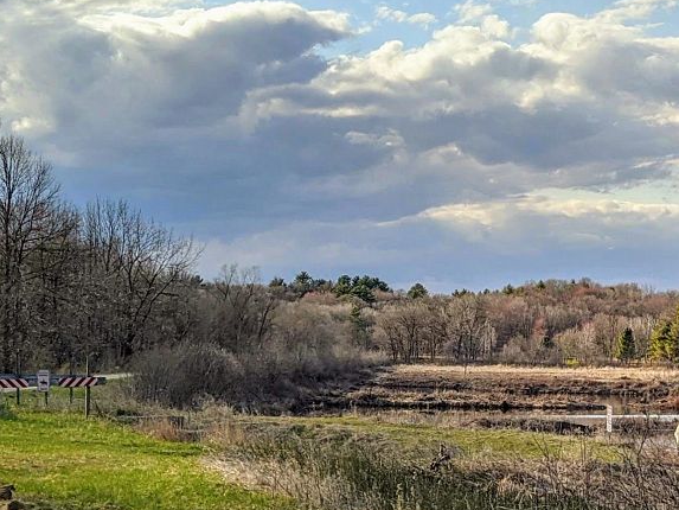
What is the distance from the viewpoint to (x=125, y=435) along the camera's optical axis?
918 inches

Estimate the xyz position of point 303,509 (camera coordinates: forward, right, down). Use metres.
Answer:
(13.31, -0.41, 2.72)

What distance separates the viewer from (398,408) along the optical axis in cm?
5405

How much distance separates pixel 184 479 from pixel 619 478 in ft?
17.8

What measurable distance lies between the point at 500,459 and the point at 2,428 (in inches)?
356

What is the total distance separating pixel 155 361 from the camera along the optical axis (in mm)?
41755

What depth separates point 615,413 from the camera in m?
53.2

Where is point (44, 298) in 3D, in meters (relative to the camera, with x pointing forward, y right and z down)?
(55.70, -13.46, 1.96)

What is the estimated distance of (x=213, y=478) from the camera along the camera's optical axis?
1579 cm

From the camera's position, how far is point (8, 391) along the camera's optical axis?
30750 mm

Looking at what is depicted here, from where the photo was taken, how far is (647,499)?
14.4 metres

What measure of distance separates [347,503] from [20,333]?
41604mm

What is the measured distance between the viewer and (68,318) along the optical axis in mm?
57372

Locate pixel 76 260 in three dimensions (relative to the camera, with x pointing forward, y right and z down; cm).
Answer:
(6160, -1325, 27)

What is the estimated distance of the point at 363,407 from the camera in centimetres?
5403

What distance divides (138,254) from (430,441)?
39.9m
